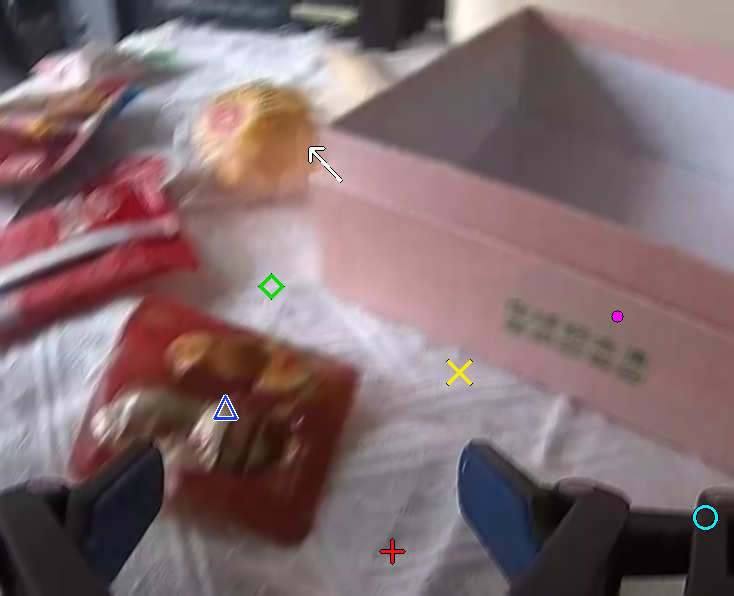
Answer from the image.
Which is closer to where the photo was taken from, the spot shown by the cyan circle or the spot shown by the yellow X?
spot shown by the cyan circle
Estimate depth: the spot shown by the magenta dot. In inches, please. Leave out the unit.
7
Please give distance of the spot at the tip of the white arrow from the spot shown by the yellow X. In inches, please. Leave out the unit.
5
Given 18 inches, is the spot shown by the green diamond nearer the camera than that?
Yes.
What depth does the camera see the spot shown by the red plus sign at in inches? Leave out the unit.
6
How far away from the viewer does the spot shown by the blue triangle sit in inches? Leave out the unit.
7
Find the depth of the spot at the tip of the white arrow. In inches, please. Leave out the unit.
11
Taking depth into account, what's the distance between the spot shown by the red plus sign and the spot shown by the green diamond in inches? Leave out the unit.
5
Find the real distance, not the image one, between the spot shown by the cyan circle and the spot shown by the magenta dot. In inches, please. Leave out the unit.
4
